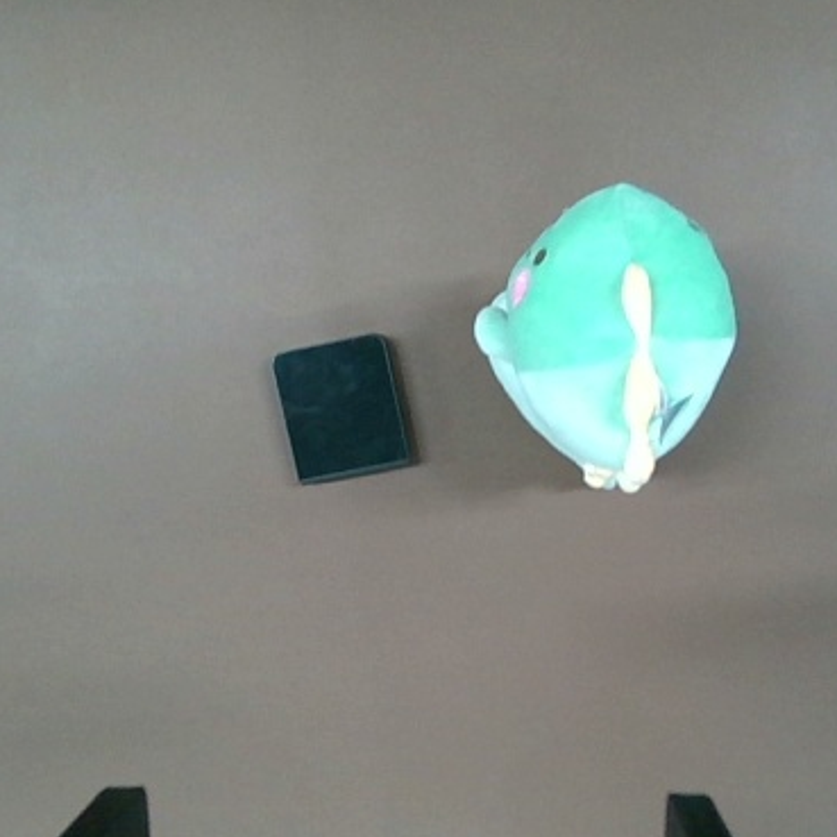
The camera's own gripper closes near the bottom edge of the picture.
The gripper needs to line up with the phone; what side-to-side move does that take in m? A rough figure will do.
Answer: Left by 0.07 m.
Report the depth value at the phone. [m] A rough figure will do.
Answer: 0.55 m.
How much higher or lower than the tool line is the phone, as seen by the wrist camera in m? A rough figure will do.
Answer: Up by 0.07 m.
